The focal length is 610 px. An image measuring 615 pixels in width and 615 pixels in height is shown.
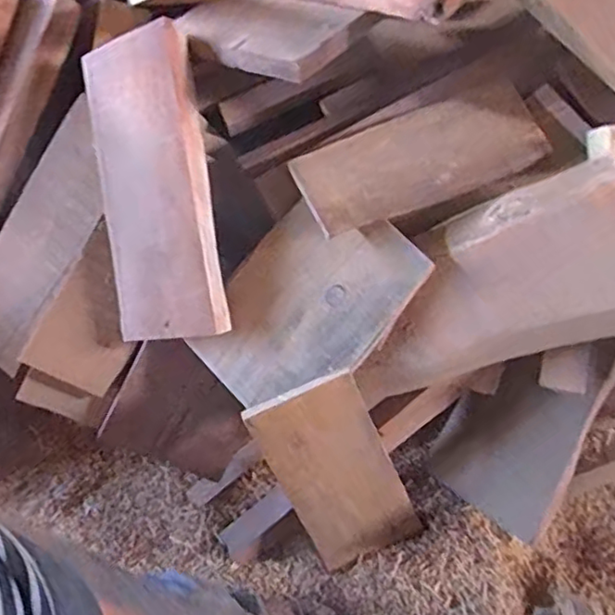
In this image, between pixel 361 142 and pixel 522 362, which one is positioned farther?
pixel 522 362

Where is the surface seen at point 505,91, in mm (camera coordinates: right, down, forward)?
(299, -327, 923)

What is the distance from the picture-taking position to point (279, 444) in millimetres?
913

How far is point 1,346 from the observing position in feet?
3.412

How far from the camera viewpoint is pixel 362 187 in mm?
871

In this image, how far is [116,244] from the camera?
3.088ft

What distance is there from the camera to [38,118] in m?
0.983

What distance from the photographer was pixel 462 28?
1052 millimetres

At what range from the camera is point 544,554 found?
1.001 metres

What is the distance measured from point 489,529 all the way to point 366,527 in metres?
0.199

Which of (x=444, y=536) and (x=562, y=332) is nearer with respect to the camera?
(x=562, y=332)

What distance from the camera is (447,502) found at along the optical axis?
1.004m

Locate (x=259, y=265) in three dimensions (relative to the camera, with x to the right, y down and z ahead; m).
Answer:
(-0.073, -0.064, 0.933)

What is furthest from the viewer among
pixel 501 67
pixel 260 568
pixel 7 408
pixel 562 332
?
pixel 7 408

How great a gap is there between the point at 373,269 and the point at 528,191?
0.246 meters

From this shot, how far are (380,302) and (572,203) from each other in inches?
11.45

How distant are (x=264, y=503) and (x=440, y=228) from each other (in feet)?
1.784

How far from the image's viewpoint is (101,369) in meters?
1.003

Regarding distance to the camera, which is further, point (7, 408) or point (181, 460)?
point (7, 408)

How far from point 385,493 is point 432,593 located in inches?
6.66

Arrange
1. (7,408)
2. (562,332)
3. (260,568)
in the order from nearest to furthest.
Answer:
1. (562,332)
2. (260,568)
3. (7,408)

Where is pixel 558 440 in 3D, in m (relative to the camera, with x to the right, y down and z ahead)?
(0.378, 0.200, 0.920)

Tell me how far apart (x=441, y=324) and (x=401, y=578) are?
0.424 metres
